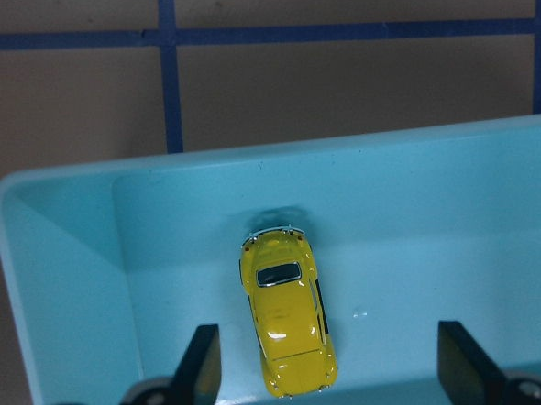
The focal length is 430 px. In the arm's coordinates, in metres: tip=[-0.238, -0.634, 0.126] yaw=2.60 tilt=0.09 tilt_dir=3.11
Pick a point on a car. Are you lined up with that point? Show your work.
Car: at (278, 265)
Where the gripper would land: (304, 275)
Offset right in the image: about -0.015 m
Offset up in the image: about 0.006 m
Image right, in the arm's axes = (cos(yaw), sin(yaw)) = (cos(2.60), sin(2.60)) = (-0.857, 0.516)
Image up, in the arm's axes = (-sin(yaw), cos(yaw)) = (-0.516, -0.857)
Move = offset right * image right + offset up * image up = -0.015 * (-0.857, 0.516) + 0.006 * (-0.516, -0.857) = (0.010, -0.013) m
Goal = tip + move = (-0.238, -0.634) + (0.010, -0.013) = (-0.228, -0.647) m
Distance to move = sqrt(0.010^2 + (-0.013)^2) = 0.016 m
Lined up (within 0.02 m)? 0.016 < 0.02, so yes
